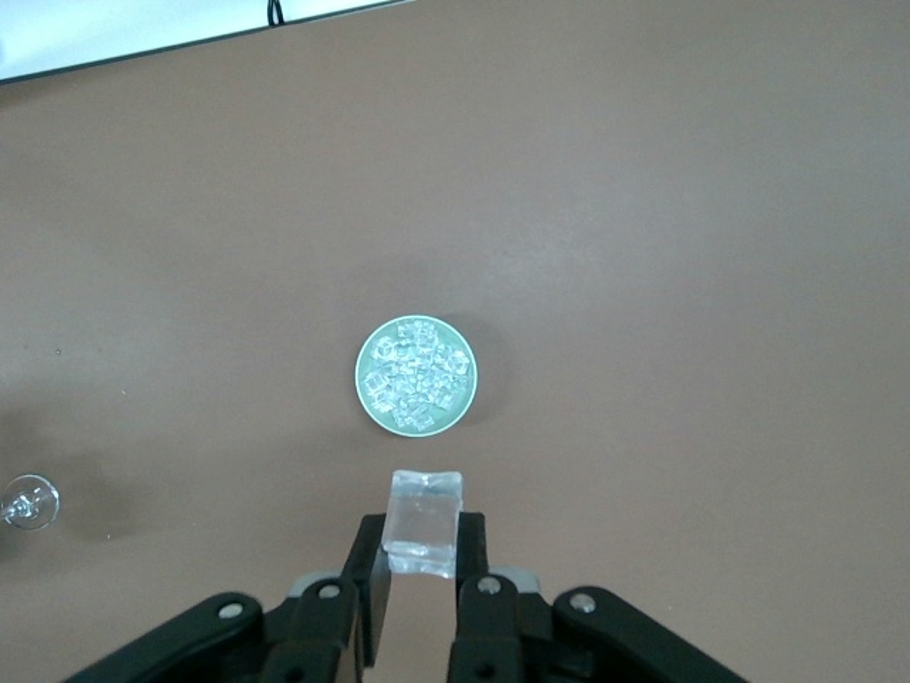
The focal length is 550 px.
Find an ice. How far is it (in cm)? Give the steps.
Position in the image: (424, 498)
Edges: (387, 519), (456, 525)
Size in pixels = sqrt((456 - 387)^2 + (525 - 519)^2) = 69 px
True size ≈ 1.9 cm
Depth = focal length * true size / size in pixels = 550 * 1.9 / 69 = 15.1 cm
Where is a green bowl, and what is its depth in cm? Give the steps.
Position in the image: (450, 342)
Edges: (356, 375), (477, 375)
Size in pixels = 477 - 356 = 121 px
True size ≈ 13.5 cm
Depth = focal length * true size / size in pixels = 550 * 13.5 / 121 = 61.4 cm
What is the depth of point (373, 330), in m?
0.658
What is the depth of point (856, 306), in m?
0.645
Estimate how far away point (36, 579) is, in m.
0.677
